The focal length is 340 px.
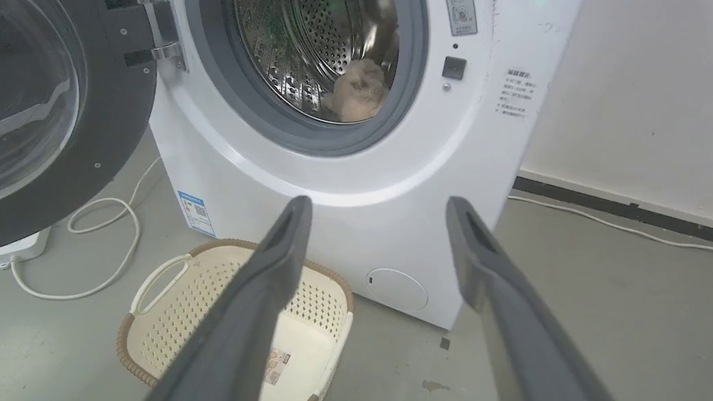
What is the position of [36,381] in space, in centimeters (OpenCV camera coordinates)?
(-52.8, 30.0, 55.1)

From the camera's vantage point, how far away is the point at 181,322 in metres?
0.575

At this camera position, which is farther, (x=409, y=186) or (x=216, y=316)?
(x=409, y=186)

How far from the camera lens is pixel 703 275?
2.422ft

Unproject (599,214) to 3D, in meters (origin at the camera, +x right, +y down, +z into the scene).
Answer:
(0.673, 0.038, 0.887)

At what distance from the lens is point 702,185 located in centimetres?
76.0

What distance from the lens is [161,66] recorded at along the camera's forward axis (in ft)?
1.698

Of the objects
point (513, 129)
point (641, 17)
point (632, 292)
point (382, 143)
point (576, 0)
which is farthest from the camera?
point (632, 292)

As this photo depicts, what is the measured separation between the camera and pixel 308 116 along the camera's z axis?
584mm

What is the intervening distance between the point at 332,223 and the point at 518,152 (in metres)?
0.311

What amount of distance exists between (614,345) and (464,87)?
0.611 m

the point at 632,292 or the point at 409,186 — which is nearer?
the point at 409,186

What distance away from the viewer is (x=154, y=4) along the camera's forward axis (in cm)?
44.5

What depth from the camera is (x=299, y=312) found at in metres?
0.633

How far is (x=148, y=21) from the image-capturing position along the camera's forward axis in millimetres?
449

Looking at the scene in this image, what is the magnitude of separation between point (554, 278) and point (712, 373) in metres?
0.314

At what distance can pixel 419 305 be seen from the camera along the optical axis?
0.599 m

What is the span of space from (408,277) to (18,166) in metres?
0.523

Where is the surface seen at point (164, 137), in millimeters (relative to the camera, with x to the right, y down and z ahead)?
(-350, -115, 614)

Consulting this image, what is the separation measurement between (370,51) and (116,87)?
512 millimetres

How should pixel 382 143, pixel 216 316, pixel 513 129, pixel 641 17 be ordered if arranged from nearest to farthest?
pixel 216 316 → pixel 513 129 → pixel 382 143 → pixel 641 17

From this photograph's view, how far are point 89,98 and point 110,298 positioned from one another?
0.429 meters

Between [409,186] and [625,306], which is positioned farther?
[625,306]
